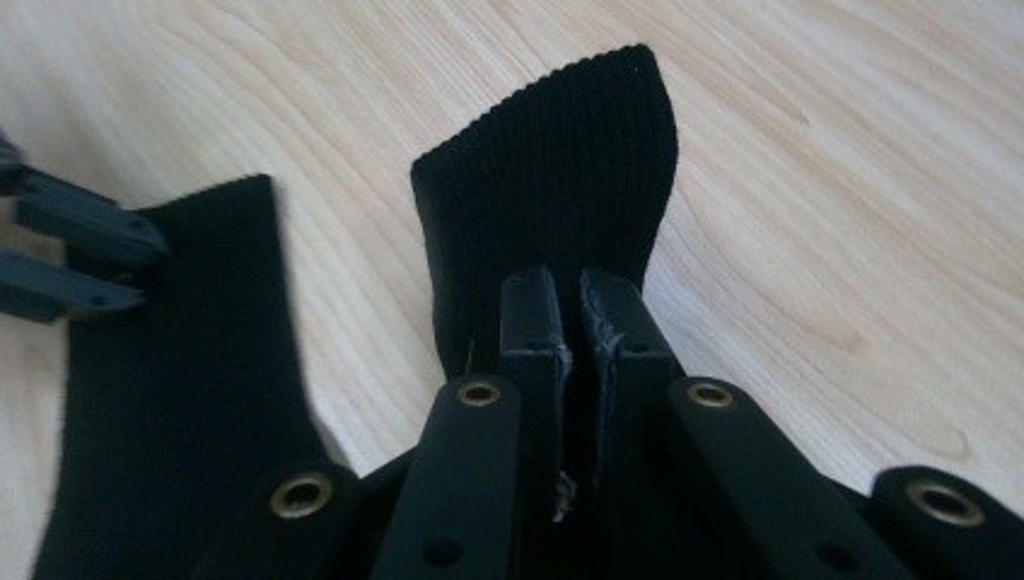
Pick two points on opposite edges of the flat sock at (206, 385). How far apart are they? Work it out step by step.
Actual span: about 8.1 cm
Endpoints: (68, 365), (305, 400)
Span in the image = sqrt((305 - 68)^2 + (400 - 365)^2) = 240 px
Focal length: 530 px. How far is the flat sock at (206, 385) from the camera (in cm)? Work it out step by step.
Depth = focal length * actual span / span in the image = 530 * 8.1 / 240 = 17.9 cm
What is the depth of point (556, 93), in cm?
11.0
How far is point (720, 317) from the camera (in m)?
0.179
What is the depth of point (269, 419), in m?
0.163
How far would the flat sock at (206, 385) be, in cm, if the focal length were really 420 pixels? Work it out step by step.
Depth = focal length * actual span / span in the image = 420 * 8.1 / 240 = 14.2 cm
